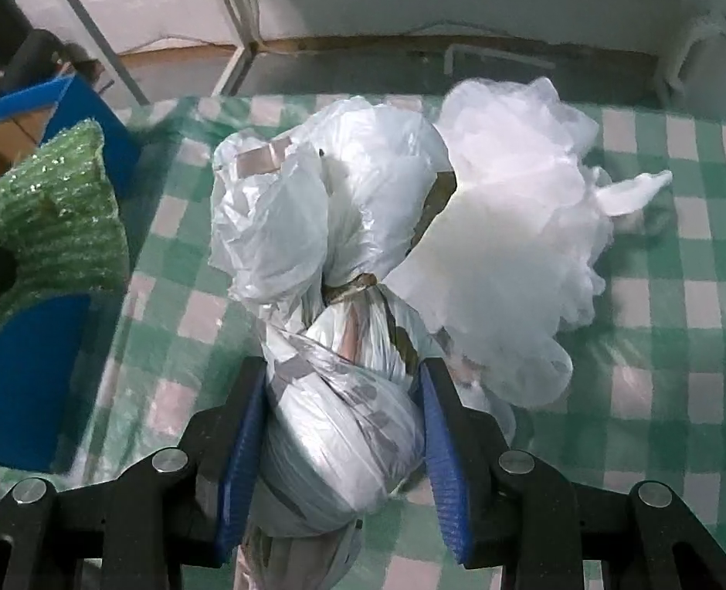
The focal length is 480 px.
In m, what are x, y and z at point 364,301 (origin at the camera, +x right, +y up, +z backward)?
(0.000, -0.002, -0.117)

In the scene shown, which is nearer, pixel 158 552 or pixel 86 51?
pixel 158 552

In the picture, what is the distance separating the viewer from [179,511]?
0.071m

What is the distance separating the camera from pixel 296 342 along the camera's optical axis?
0.113m

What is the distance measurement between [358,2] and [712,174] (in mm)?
753

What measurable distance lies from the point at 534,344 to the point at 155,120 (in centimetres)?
38.4

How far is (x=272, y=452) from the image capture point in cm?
10.5

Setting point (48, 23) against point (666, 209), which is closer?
point (666, 209)

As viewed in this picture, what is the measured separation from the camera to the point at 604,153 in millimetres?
326

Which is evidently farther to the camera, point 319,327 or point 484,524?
point 319,327

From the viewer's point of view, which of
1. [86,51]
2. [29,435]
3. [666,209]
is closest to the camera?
[29,435]

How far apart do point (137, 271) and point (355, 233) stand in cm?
27.8

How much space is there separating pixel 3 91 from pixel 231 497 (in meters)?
1.260

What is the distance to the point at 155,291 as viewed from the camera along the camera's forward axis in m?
0.329

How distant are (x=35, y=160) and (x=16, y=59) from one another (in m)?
1.132

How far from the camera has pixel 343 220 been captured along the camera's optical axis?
11.3 cm

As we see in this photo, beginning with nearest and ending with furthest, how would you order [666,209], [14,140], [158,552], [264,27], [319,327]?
[158,552]
[319,327]
[666,209]
[14,140]
[264,27]

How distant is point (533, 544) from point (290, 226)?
8.1cm

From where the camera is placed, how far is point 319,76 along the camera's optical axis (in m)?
0.905

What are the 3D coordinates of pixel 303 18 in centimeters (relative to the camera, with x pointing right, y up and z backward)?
(-12.0, 57.4, -87.1)

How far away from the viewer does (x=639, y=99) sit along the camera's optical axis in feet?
2.484

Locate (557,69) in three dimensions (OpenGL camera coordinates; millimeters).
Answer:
(391, 436, -813)

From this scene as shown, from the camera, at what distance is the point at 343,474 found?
0.101 meters
